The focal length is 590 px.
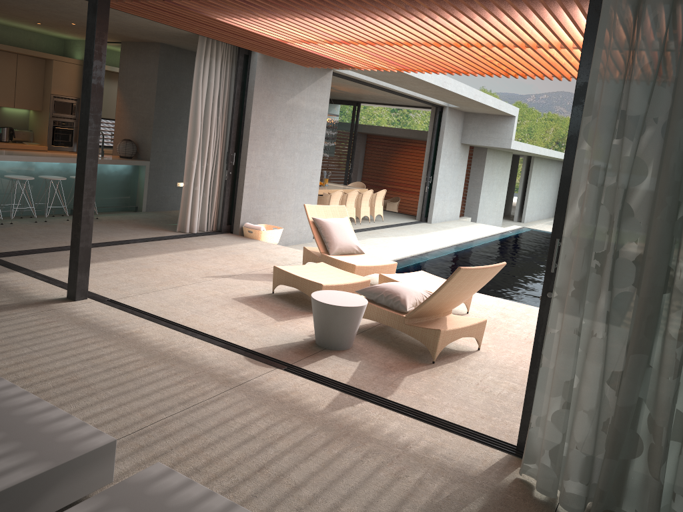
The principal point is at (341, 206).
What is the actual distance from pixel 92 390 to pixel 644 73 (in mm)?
3463

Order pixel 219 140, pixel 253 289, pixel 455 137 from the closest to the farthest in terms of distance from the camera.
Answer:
pixel 253 289, pixel 219 140, pixel 455 137

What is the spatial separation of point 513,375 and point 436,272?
522 cm

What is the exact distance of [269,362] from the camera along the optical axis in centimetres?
429

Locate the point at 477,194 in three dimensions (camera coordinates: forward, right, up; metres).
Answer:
(20.06, 4.64, 0.42)

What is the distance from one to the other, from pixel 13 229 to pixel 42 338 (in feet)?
13.5

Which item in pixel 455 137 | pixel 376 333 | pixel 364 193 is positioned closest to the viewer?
pixel 376 333

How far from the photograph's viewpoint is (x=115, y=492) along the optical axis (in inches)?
87.4

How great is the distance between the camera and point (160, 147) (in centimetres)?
1050

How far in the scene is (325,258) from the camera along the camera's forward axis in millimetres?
7185

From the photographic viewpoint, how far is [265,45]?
7610mm

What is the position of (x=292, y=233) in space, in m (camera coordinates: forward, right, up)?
(10.66, -0.89, -0.48)

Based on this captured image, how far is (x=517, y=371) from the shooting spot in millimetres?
4813

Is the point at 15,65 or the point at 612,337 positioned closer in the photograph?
the point at 612,337

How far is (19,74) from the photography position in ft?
34.2

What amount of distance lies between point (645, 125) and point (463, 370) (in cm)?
257

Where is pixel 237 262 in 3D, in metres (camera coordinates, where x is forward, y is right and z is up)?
(7.48, -1.32, -0.71)

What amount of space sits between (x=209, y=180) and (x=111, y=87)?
14.8 feet

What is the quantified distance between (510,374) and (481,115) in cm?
1333

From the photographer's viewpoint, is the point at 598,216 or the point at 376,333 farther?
the point at 376,333

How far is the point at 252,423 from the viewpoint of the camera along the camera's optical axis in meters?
3.38

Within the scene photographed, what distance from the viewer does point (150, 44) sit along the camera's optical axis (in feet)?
33.6
